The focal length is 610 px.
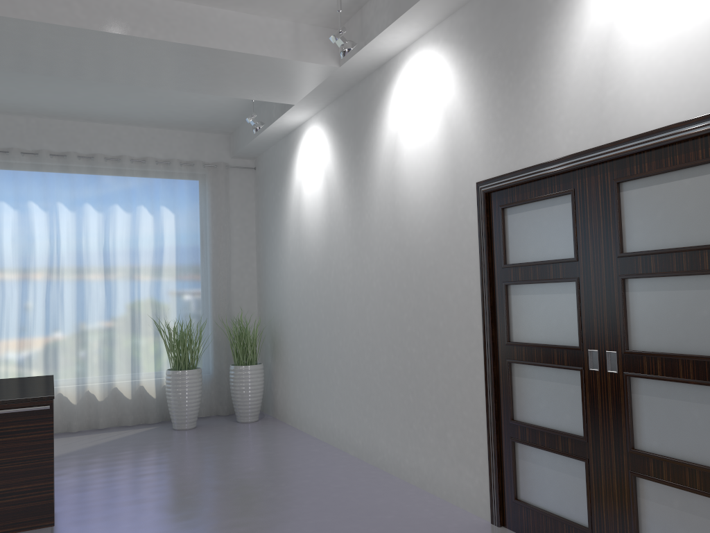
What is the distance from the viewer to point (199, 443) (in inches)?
238

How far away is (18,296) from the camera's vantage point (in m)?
6.58

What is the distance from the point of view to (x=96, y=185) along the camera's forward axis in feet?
23.0

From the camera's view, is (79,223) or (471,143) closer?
(471,143)

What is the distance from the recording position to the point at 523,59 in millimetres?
3419

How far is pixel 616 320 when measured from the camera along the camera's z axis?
289cm

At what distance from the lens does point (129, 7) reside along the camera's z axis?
4.18 metres

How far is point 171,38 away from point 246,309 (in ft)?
13.4

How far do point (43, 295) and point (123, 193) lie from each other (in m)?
1.43

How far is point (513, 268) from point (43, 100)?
523cm

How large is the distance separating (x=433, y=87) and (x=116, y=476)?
154 inches

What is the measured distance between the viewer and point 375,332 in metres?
5.00

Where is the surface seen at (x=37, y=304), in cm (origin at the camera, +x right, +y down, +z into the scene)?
(-346, 41, 670)

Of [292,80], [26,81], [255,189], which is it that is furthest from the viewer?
[255,189]

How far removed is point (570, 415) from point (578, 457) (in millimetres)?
209

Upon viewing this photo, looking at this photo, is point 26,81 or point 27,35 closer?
point 27,35

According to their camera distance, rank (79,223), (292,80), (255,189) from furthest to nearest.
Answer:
(255,189)
(79,223)
(292,80)

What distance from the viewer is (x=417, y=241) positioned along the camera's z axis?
4.42 m

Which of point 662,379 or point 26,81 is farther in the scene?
point 26,81

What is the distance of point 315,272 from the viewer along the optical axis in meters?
6.13

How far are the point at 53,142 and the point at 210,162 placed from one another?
1.76 meters

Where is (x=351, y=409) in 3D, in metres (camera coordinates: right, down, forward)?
(-0.03, 1.25, 5.41)

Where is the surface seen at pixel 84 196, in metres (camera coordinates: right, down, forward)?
(-3.08, -0.79, 6.99)
